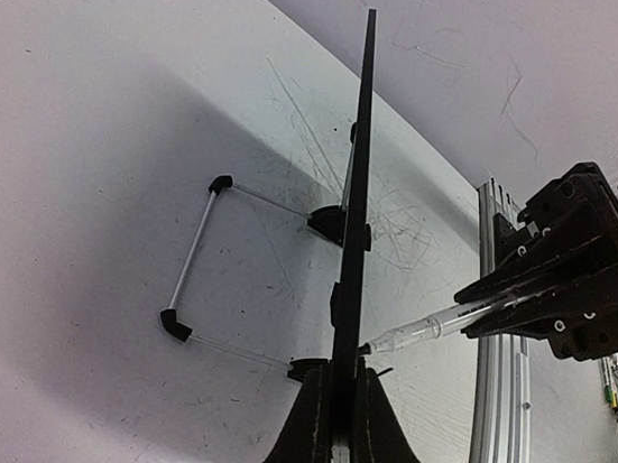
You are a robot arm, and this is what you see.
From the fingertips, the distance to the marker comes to 5.7 cm.
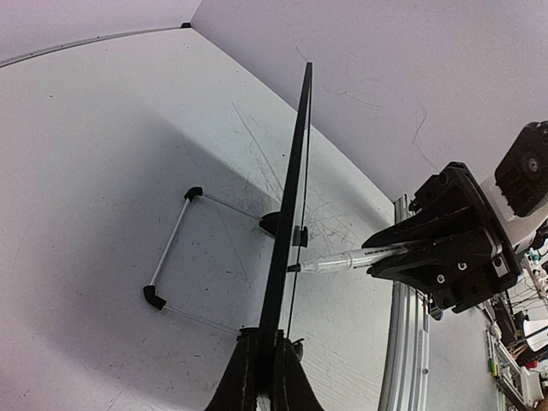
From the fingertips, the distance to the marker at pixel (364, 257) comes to 7.9 cm.
